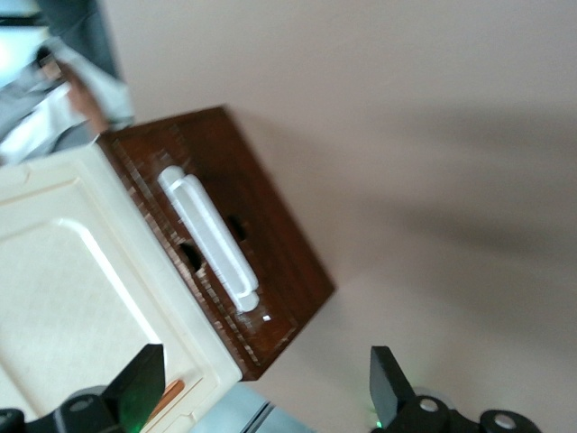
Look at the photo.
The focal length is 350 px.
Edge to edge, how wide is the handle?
roughly 4.4 centimetres
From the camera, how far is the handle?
roughly 44.1 centimetres
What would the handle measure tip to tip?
roughly 21.2 centimetres
